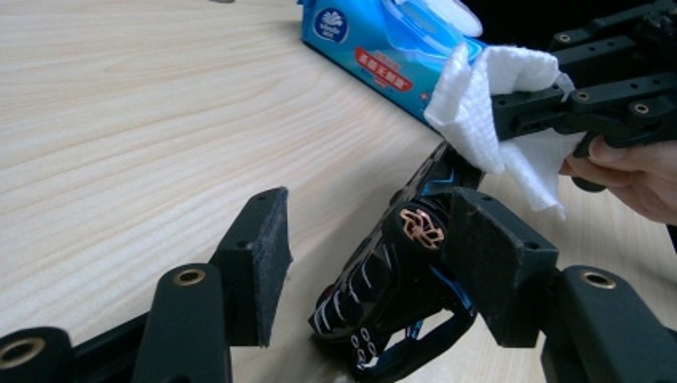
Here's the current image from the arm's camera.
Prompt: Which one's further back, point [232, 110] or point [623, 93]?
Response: Point [232, 110].

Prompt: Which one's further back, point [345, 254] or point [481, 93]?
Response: Point [345, 254].

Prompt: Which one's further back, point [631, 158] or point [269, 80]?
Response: Point [269, 80].

